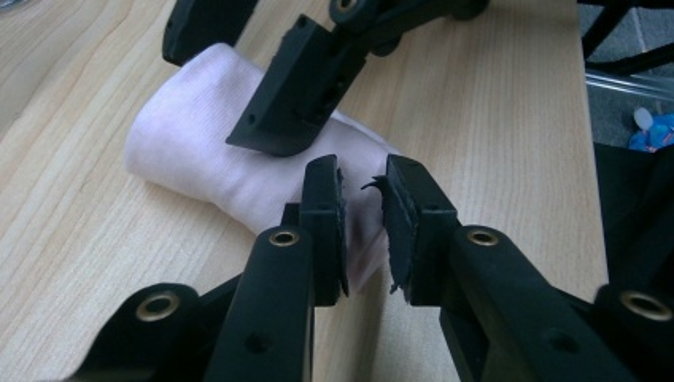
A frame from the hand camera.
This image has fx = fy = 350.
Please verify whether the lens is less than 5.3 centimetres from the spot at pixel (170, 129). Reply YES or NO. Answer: NO
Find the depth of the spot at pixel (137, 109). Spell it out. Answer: fifteen centimetres
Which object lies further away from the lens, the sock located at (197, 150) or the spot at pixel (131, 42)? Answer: the spot at pixel (131, 42)
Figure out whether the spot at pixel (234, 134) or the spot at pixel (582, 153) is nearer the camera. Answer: the spot at pixel (234, 134)
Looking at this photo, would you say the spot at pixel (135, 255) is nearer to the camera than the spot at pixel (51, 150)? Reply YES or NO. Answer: YES
